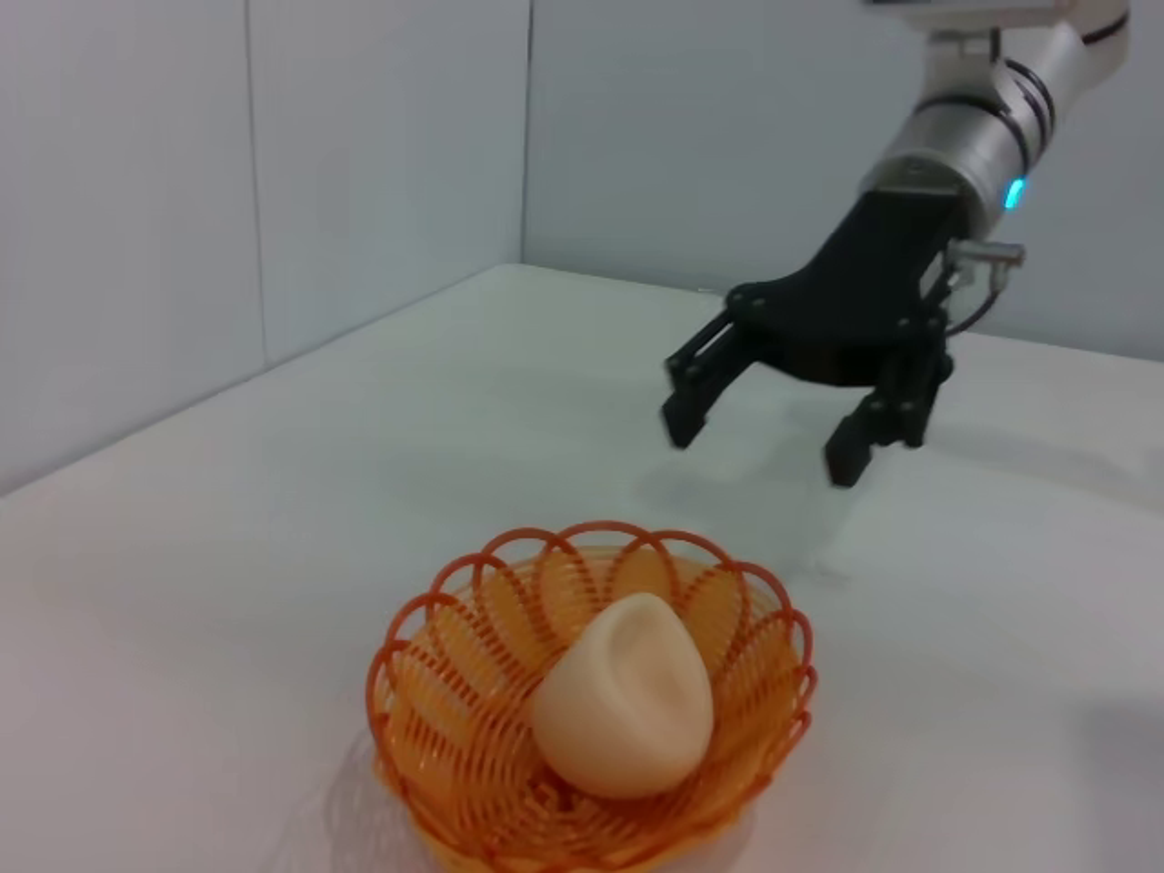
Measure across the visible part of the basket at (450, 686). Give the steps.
Real size ≈ 12.9 cm
Edge pixels: (366, 697), (810, 697)
Apparent size = 810 − 366 = 444 px
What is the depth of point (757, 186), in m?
0.876
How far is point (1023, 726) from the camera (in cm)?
39.5
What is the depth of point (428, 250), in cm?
80.8
